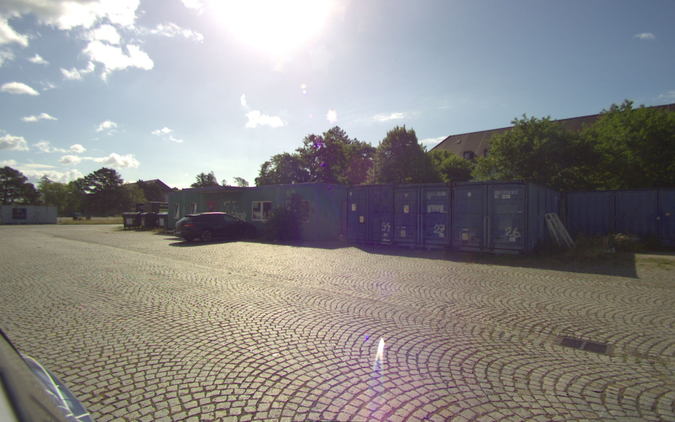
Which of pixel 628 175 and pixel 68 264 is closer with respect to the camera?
pixel 68 264

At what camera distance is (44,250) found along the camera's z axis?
13.3 meters

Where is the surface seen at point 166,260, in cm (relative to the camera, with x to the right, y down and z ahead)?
(-554, 164, 1173)

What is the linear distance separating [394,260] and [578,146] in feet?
72.4

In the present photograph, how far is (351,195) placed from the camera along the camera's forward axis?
16.3 metres

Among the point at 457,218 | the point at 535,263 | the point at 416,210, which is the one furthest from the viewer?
the point at 416,210

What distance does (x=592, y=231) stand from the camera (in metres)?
16.2

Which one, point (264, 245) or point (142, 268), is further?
point (264, 245)

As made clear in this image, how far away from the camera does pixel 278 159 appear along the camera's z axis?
4914 centimetres

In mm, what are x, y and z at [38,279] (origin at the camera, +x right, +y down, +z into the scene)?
(-6410, 1480, 7655)

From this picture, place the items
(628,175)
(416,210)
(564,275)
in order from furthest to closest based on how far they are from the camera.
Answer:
(628,175) > (416,210) > (564,275)

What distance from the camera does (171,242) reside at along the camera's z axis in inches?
721

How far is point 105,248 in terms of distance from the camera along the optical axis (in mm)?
15362

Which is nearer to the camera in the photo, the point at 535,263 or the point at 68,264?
the point at 68,264

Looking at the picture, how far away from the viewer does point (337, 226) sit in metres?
19.5

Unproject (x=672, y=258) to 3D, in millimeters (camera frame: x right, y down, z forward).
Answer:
(12619, 1742, 12999)

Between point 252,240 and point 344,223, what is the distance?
5260mm

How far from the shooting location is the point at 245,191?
21.9 metres

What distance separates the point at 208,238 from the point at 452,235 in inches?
454

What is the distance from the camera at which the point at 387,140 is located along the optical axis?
147 feet

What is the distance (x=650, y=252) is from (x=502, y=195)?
26.3ft

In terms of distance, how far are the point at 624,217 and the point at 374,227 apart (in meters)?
11.0

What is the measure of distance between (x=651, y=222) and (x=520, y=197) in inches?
315
